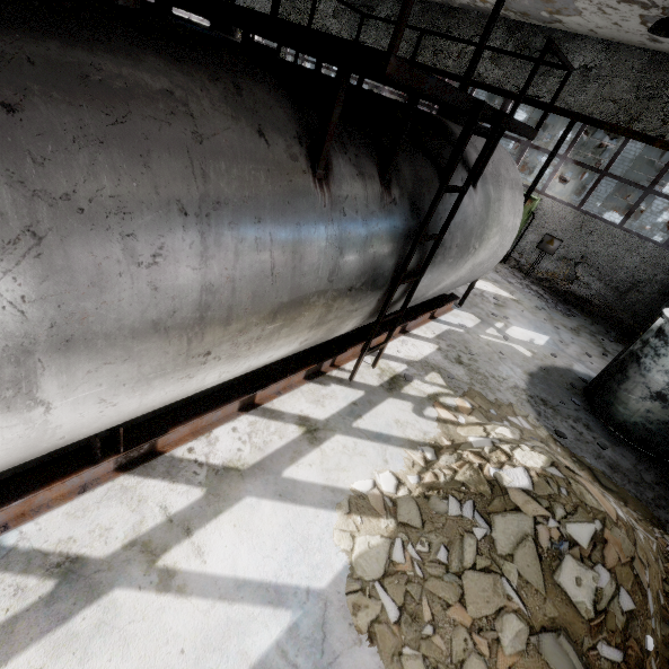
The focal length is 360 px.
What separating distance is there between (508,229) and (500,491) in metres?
5.16

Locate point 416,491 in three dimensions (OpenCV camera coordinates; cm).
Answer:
(100, 192, 448)

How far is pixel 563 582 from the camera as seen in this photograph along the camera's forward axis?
3703mm

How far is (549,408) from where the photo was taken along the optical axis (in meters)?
7.07

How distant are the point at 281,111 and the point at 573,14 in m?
11.8

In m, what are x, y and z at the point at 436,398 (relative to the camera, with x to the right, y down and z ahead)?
(1.72, 1.09, 6.20)

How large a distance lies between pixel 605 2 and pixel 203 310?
472 inches

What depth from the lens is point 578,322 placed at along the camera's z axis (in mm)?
11448

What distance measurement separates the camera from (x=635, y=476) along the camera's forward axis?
6.27 metres

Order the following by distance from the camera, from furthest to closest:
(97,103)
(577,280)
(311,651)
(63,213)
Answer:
(577,280), (311,651), (97,103), (63,213)

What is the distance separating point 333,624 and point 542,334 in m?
8.97

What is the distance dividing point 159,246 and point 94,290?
1.47 ft

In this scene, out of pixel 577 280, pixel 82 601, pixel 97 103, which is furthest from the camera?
pixel 577 280

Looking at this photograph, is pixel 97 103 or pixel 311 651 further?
pixel 311 651

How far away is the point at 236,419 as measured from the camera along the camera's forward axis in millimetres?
4589

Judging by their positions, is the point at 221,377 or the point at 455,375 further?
the point at 455,375

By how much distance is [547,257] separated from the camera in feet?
43.2

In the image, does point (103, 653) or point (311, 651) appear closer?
point (103, 653)

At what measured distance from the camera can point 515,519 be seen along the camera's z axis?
403 cm

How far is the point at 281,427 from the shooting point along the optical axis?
4718mm

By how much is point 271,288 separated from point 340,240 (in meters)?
0.90

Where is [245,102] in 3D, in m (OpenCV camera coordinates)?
(-0.67, -1.75, 2.68)

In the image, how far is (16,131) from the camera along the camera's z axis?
1.66 m
